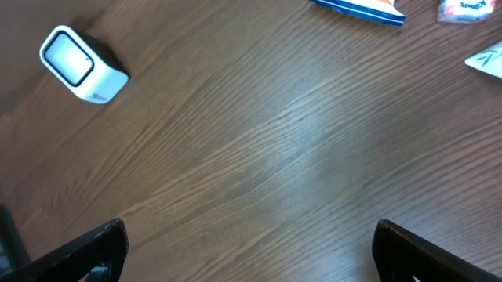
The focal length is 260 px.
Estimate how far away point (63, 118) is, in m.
0.57
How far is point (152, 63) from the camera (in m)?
0.49
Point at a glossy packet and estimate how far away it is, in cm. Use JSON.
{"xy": [377, 11], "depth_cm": 32.6}
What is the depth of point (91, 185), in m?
0.55
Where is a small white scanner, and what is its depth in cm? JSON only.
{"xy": [77, 58], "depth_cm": 45.6}
